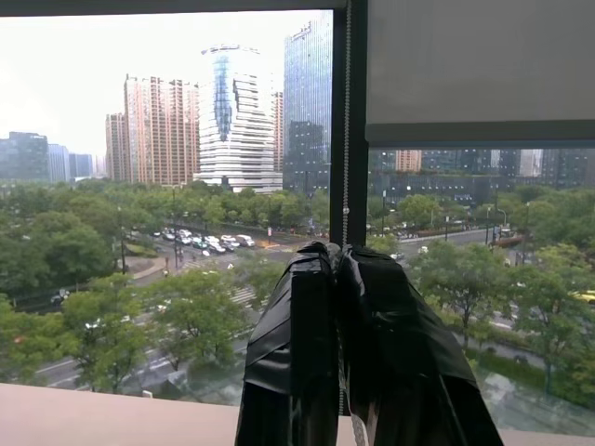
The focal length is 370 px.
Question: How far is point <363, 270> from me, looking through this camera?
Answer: 0.074 m.

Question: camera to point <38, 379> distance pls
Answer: 0.893 m.

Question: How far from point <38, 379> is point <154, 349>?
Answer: 0.298 m.

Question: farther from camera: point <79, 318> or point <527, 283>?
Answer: Point <79, 318>.

